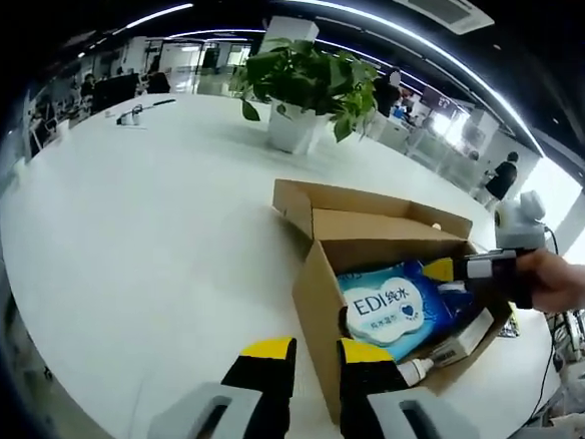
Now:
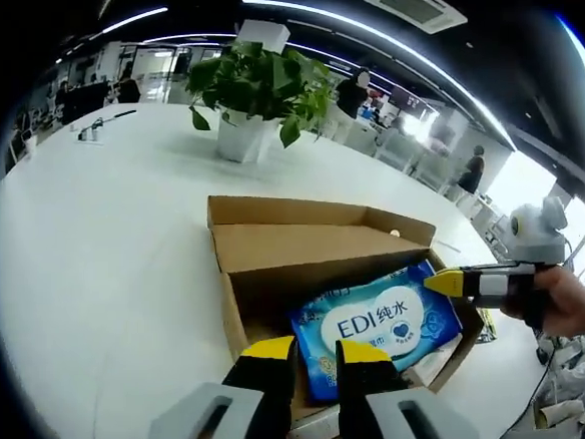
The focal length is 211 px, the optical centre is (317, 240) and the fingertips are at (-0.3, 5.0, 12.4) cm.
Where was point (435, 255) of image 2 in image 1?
[471, 246]
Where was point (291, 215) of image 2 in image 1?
[351, 203]
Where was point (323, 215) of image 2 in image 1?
[374, 206]
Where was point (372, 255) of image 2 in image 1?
[424, 239]
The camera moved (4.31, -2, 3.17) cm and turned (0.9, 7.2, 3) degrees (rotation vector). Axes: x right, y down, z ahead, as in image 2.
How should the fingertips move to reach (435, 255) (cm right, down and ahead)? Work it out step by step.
In image 1: (471, 246)
Lens distortion: too large to triangulate
Depth by eye ≈ 28.9 cm
Right of the camera ≈ 18.2 cm
Down from the camera ≈ 2.2 cm
From the fingertips = (right, down, depth) - fingertips = (18.2, 2.2, 28.9) - (-0.3, 5.0, 12.4) = (18.5, -2.8, 16.5) cm
Between the fingers? no
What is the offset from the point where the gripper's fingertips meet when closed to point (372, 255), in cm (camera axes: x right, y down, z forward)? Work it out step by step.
In image 1: (424, 239)
Lens distortion: too large to triangulate
Depth by eye ≈ 22.4 cm
Right of the camera ≈ 6.0 cm
Down from the camera ≈ 1.6 cm
From the fingertips = (right, down, depth) - fingertips = (6.0, 1.6, 22.4) - (-0.3, 5.0, 12.4) = (6.3, -3.4, 10.0) cm
Between the fingers? no
